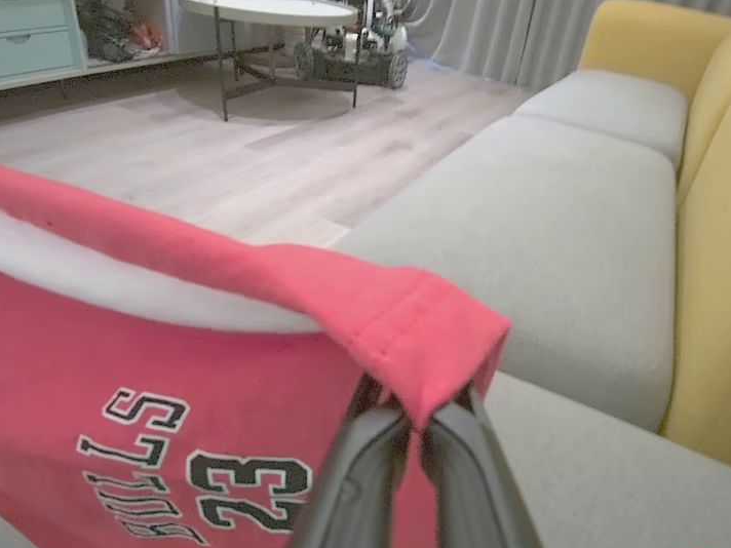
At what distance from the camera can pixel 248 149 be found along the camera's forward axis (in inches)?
82.94

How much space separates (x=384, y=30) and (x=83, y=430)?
10.697 ft

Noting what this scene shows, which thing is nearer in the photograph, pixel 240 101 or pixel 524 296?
pixel 524 296

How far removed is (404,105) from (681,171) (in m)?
1.614

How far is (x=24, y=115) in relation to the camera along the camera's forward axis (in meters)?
2.198

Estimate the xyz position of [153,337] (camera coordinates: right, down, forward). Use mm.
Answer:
(-61, 18, 152)

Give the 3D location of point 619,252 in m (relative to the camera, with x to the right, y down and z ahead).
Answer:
(0.460, -0.039, 0.885)

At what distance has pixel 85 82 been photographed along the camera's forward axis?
2.637m

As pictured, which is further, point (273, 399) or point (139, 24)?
point (139, 24)

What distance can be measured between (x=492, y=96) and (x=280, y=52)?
147.3 cm

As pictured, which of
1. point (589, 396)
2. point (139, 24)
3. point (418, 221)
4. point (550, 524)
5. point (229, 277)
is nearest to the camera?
point (229, 277)

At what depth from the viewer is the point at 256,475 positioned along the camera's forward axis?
0.141 metres

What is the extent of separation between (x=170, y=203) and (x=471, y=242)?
3.753ft

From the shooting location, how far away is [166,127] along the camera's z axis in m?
2.219

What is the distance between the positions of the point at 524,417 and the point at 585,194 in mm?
702

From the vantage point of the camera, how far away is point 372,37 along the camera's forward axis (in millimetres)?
3050

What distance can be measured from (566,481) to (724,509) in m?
0.161

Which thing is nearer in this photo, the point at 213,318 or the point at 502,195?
the point at 213,318

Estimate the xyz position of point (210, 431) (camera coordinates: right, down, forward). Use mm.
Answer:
(-42, 43, 140)

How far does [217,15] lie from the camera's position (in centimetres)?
216.5

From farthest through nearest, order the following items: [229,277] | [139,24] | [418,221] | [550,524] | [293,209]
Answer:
[139,24] → [293,209] → [418,221] → [550,524] → [229,277]

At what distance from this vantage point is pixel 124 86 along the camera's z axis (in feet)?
8.700

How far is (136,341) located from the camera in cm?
15.3
